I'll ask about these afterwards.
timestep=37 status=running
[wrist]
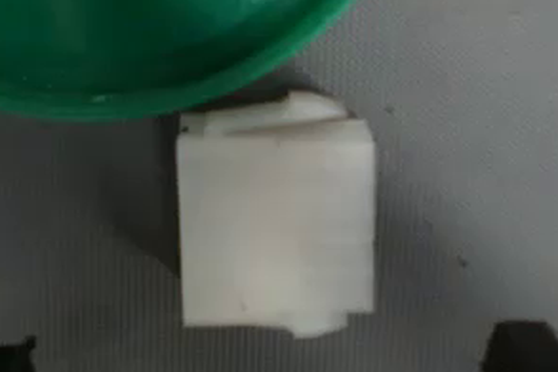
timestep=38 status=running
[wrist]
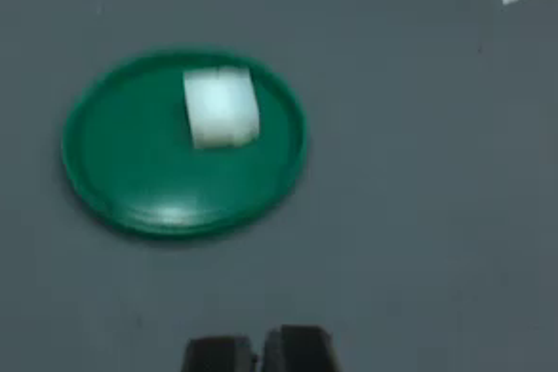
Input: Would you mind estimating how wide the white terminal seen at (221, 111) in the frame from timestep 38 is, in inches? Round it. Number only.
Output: 1
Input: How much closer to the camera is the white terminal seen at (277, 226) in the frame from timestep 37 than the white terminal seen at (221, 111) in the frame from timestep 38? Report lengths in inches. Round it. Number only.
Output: 11
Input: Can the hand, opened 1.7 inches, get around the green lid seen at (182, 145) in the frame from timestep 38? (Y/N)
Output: N.
